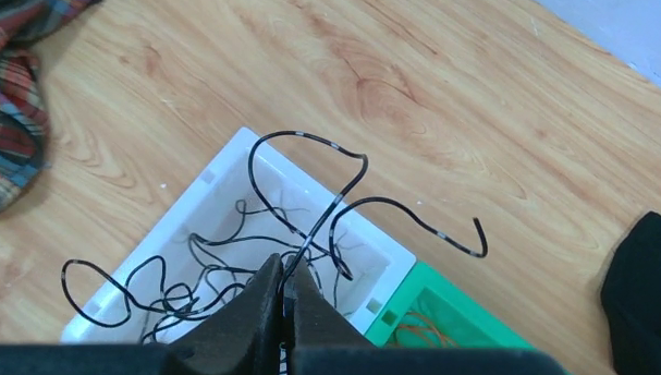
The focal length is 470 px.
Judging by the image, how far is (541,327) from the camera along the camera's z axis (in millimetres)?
330

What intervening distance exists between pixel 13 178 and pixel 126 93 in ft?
0.32

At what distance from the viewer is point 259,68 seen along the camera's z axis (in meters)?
0.36

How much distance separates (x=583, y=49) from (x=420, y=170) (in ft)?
0.57

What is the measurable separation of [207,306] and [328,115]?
0.532 ft

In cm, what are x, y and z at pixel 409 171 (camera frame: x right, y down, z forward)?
(5.8, -1.1, 34.8)

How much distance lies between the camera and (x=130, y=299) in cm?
23.8

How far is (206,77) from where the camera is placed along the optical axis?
0.35 metres

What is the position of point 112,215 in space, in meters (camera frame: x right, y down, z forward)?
(-0.151, 0.019, 0.315)

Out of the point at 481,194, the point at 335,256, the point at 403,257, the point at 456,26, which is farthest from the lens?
the point at 456,26

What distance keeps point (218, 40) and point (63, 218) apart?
0.17m

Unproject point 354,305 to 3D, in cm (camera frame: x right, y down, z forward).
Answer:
(1.3, 6.4, 25.1)

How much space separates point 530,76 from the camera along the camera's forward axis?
0.38m

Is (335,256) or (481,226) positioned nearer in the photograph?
(335,256)

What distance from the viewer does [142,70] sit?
0.34 meters

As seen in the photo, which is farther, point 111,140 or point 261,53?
point 261,53

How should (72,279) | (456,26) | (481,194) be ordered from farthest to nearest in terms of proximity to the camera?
(456,26) → (481,194) → (72,279)

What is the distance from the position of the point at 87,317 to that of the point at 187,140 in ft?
0.49

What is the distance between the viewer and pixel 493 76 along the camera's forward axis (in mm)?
377

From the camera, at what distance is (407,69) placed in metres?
0.37

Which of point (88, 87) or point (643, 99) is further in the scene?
point (643, 99)

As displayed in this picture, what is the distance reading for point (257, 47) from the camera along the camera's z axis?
36.0 cm

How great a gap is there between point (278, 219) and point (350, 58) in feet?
0.47
